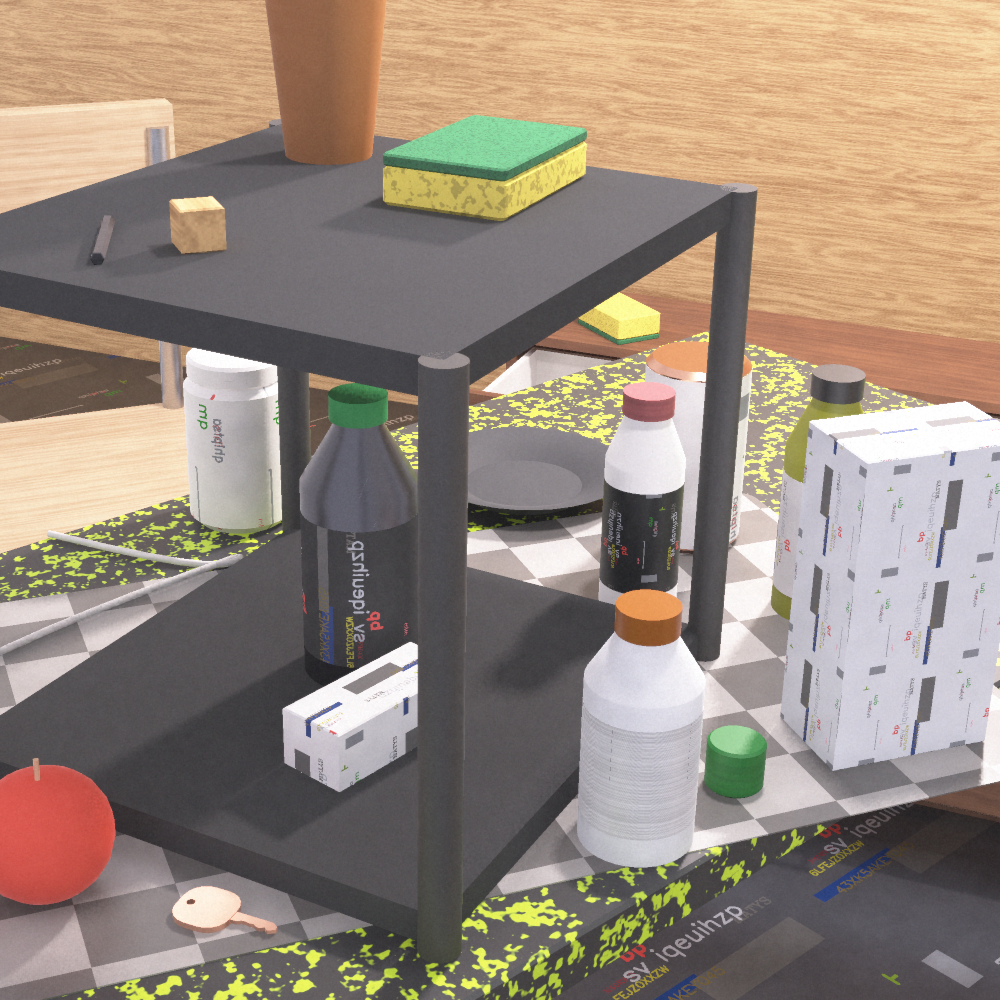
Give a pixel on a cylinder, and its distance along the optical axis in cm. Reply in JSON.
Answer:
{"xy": [735, 761], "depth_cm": 86.2}

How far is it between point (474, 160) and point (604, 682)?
9.87 inches

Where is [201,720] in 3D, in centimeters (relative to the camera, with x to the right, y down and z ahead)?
(-15.1, 11.2, 89.7)

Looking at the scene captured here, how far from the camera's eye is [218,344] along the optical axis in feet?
2.297

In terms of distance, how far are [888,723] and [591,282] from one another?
29.5 centimetres

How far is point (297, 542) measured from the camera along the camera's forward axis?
1.088 m

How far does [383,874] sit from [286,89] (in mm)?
401

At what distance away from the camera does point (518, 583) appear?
3.425 feet

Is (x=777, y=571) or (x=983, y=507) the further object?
(x=777, y=571)

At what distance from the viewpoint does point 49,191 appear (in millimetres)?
2110

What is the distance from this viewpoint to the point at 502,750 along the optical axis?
877 mm

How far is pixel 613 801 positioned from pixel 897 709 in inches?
6.89

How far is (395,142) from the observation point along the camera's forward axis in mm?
970

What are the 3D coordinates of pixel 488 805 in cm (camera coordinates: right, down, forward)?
(-0.5, 14.4, 83.3)

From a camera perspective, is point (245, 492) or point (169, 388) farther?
point (169, 388)

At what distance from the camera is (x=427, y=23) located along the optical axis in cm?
324.9

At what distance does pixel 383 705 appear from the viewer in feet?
2.796

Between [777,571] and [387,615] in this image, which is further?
[777,571]
